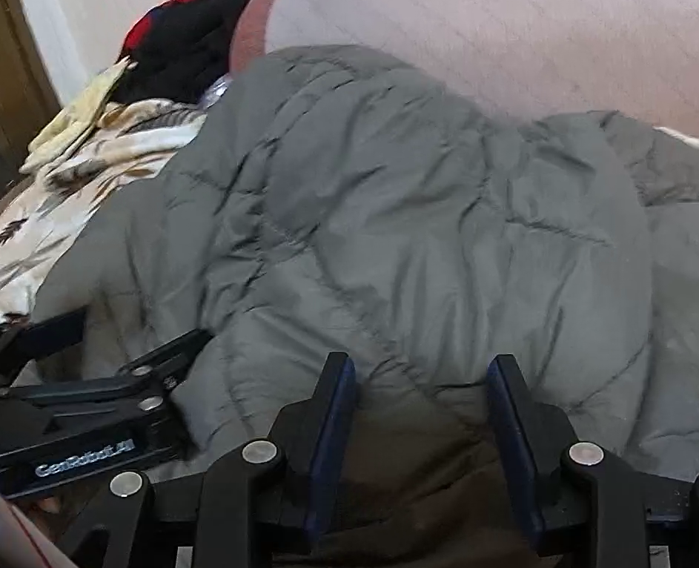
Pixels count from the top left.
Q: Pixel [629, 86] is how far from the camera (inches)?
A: about 12.8 in
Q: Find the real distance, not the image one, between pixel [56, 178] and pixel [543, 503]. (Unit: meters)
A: about 0.780 m
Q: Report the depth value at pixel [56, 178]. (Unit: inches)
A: about 24.3 in
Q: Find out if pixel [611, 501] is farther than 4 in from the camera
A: no
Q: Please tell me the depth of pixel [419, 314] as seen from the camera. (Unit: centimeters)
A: about 13.5 cm
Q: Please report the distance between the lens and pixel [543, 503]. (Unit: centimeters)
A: about 6.8 cm
